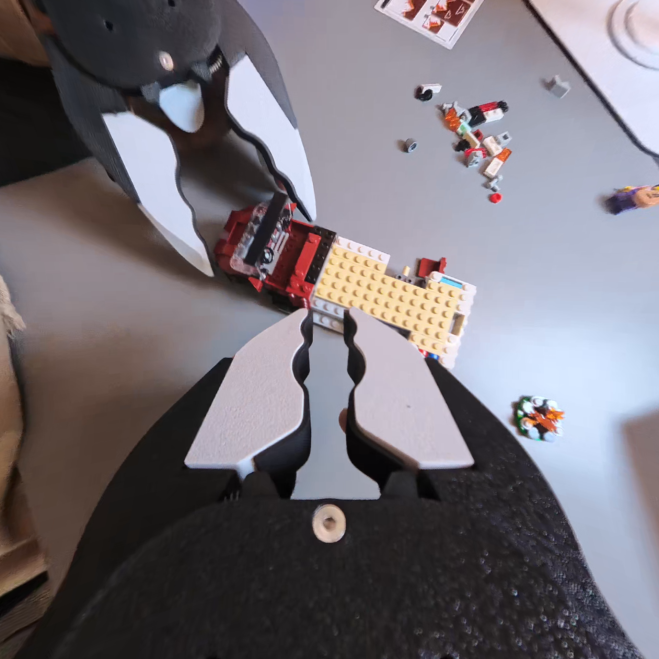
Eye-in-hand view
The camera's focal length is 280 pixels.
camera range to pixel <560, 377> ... 21 centimeters
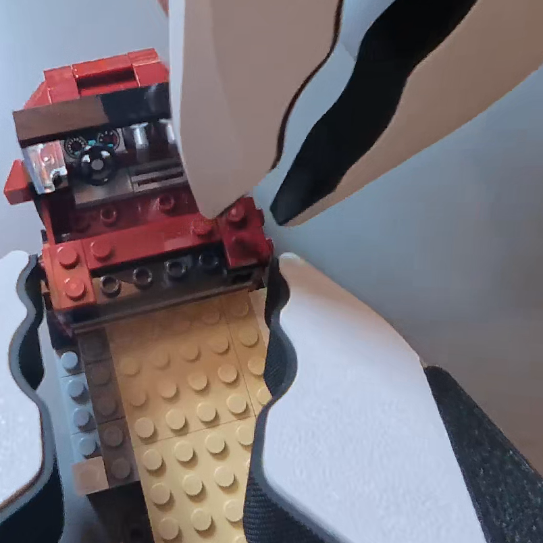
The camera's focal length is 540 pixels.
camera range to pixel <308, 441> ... 8 centimeters
